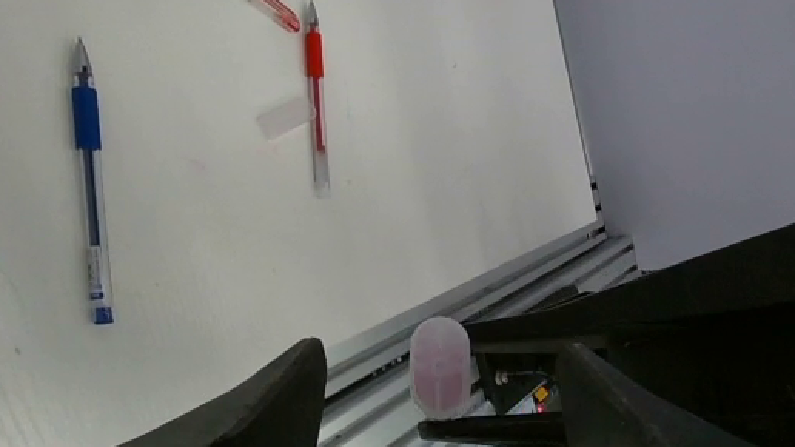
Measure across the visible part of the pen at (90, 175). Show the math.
True size ≈ 13.8 cm
Opposite edges: (79, 39), (104, 324)
Size in pixels = √((104 - 79)² + (324 - 39)²) = 286 px
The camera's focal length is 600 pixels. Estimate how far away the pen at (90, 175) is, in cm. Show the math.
Depth = focal length × true size / size in pixels = 600 × 13.8 / 286 = 29.0 cm
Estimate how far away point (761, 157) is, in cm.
72.0
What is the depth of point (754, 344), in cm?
16.7
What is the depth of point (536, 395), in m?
0.608
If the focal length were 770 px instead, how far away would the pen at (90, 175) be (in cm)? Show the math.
Depth = focal length × true size / size in pixels = 770 × 13.8 / 286 = 37.2 cm
